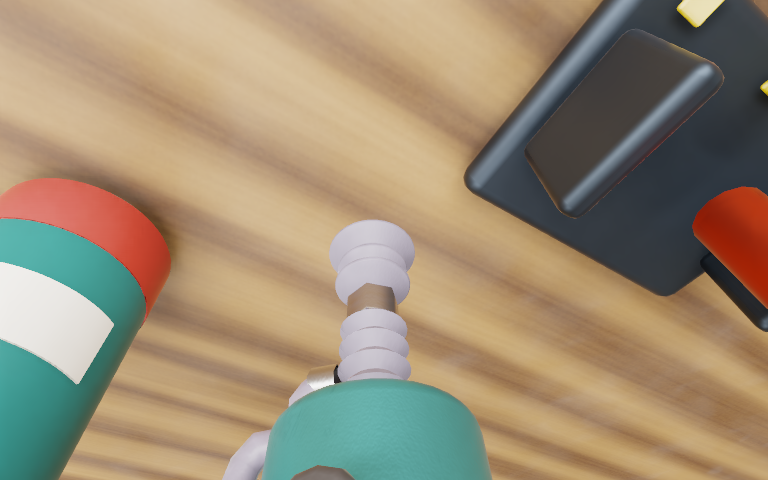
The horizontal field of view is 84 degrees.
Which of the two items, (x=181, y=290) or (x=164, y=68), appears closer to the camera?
(x=164, y=68)

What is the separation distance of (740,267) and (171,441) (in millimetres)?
340

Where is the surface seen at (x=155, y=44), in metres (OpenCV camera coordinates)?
(-0.076, -0.065, 0.143)

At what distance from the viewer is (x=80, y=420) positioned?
5.16 inches

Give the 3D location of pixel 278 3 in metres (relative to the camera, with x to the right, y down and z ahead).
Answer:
(-0.034, -0.076, 0.137)

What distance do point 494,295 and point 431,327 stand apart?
0.039 m

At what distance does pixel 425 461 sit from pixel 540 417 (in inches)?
10.90

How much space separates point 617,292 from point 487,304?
2.67 inches

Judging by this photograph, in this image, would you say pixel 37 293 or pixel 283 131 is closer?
pixel 37 293

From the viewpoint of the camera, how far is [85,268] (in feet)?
0.471

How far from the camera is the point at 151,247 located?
174mm

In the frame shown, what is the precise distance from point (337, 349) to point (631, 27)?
0.657 feet

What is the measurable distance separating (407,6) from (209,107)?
0.079m

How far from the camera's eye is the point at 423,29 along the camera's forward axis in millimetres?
143

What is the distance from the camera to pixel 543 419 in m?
0.301

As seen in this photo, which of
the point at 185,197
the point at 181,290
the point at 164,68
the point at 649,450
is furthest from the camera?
the point at 649,450

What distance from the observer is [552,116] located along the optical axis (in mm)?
145

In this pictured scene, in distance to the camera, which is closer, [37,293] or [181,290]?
[37,293]

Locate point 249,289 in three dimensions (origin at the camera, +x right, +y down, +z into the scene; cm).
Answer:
(-6.7, 2.5, 21.4)

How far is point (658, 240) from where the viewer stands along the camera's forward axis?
0.184 m

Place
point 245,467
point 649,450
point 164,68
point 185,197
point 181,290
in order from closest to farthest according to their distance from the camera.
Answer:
1. point 245,467
2. point 164,68
3. point 185,197
4. point 181,290
5. point 649,450

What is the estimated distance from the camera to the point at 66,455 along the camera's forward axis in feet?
0.415

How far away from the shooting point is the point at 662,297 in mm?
227
